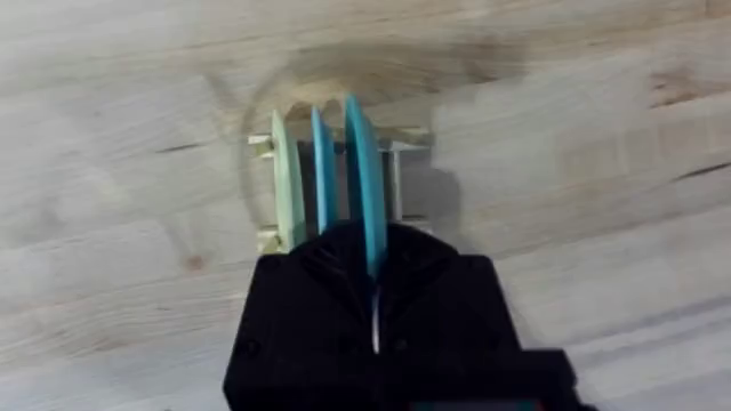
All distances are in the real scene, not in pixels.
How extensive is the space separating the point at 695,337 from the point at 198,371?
414 mm

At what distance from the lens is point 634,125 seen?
323 mm

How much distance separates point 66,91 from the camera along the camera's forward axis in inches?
11.24

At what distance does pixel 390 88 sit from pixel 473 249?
14.0 centimetres

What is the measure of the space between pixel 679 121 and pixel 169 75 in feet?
1.26

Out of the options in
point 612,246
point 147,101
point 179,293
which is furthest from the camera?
point 612,246

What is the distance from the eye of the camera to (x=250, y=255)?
31.4 cm

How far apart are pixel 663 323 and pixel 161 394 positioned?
415mm

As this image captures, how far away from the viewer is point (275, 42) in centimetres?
29.2

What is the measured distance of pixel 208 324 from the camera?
0.32 meters

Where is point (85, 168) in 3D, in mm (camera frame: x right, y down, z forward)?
(-202, -22, 295)

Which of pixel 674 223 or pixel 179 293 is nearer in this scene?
pixel 179 293

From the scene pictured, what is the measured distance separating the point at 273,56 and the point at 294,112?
41 millimetres

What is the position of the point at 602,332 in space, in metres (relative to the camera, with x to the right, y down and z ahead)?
(0.194, 0.112, 0.350)

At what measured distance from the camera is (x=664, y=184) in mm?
333

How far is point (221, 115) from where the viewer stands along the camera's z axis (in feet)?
0.97

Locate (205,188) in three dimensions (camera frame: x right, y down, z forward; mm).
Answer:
(-120, -8, 304)

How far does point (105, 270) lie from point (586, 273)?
0.37 metres

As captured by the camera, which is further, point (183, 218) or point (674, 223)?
point (674, 223)

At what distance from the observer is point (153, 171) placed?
0.30 metres

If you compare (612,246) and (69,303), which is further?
(612,246)

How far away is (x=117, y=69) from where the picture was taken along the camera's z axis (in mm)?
286

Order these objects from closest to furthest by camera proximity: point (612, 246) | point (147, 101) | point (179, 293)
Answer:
point (147, 101) < point (179, 293) < point (612, 246)
